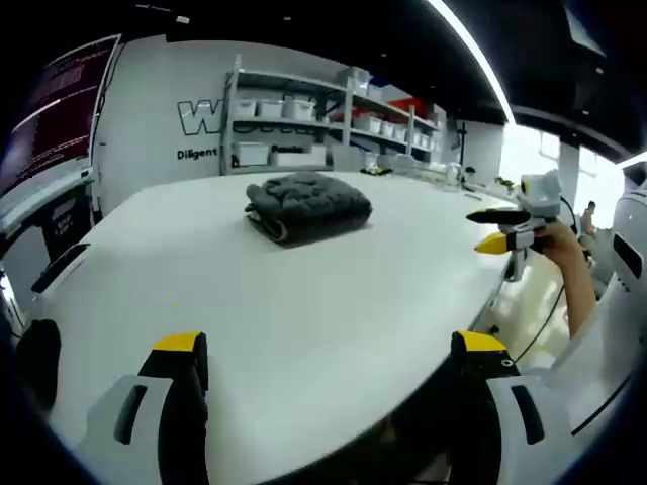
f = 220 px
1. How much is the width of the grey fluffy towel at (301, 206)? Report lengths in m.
Roughly 0.189 m.
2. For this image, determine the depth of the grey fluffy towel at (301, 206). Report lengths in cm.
Roughly 27.5 cm.
